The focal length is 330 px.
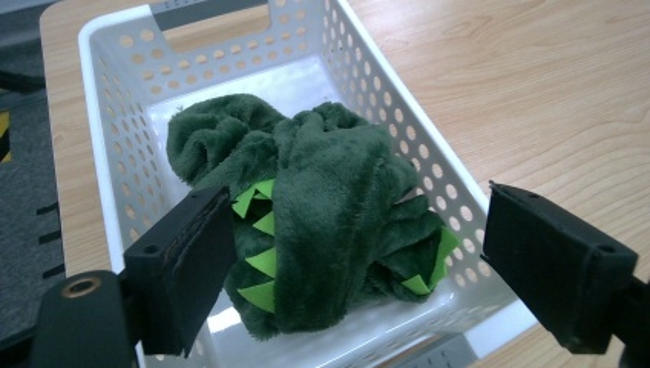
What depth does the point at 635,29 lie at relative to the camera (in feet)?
1.085

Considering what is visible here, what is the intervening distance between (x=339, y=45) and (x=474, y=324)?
0.667 ft

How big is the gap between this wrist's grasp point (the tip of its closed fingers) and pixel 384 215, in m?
0.041

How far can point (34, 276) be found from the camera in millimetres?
783

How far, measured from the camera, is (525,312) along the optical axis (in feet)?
0.461

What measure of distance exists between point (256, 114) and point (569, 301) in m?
0.205

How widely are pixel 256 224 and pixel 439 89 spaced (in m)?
0.213

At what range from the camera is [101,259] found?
21.9 centimetres

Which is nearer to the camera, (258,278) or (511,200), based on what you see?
(511,200)

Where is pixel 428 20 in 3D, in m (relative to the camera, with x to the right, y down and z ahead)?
(0.103, -0.163, 0.330)

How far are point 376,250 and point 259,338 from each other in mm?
67

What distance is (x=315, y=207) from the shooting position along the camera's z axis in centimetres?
13.8

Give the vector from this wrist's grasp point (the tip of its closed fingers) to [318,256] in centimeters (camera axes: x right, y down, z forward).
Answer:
(-1.2, 2.1, 1.7)

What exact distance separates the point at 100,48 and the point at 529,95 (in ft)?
1.100

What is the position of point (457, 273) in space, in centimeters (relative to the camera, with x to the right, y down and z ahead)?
(8.1, 5.5, 20.4)

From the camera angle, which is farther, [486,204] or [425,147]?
[425,147]

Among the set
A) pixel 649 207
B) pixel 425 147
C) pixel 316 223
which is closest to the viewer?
pixel 316 223

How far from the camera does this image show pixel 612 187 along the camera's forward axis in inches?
9.92

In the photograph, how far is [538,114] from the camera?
282 millimetres

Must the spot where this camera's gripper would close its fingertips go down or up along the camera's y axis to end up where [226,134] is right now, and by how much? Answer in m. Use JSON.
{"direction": "up", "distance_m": 0.036}

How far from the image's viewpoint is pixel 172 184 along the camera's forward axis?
0.798 ft

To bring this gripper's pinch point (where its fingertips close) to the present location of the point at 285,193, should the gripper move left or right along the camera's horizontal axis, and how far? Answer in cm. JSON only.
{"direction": "left", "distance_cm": 2.7}

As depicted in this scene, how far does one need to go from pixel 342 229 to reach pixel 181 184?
0.158m

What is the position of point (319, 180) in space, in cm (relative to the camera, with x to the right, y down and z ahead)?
(-0.2, -0.2, 14.4)

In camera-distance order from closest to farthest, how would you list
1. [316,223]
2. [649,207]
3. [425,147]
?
[316,223], [425,147], [649,207]

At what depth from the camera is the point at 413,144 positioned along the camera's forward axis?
0.653 feet

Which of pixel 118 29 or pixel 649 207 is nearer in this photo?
pixel 118 29
